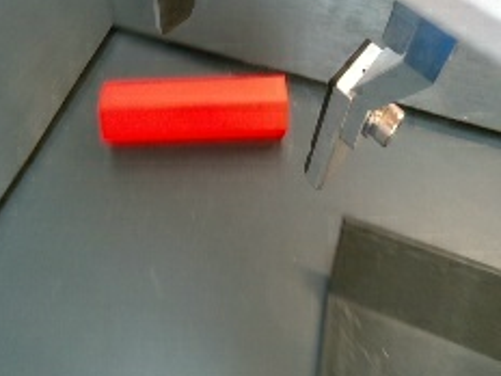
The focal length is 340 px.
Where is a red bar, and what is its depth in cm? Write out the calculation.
Pixel: (212, 109)
Endpoints: (99, 113), (287, 106)
Size in pixels = √((287 − 99)² + (113 − 106)²) = 188 px
Real size ≈ 14.8 cm
Distance from the camera = focal length × real size ÷ size in pixels = 340 × 14.8 ÷ 188 = 26.8 cm
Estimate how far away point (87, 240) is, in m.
0.251
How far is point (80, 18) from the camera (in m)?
0.333
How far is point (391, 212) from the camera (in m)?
0.257
